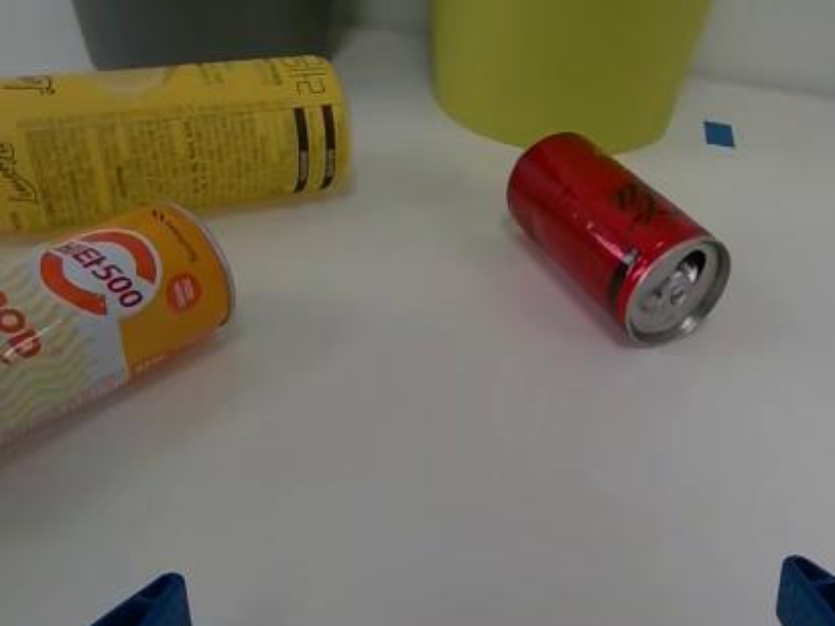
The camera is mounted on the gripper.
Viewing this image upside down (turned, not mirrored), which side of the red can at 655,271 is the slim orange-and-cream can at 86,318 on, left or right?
Right

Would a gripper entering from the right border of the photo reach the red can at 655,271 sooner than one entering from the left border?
Yes

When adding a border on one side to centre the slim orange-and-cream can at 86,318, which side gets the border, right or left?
Left

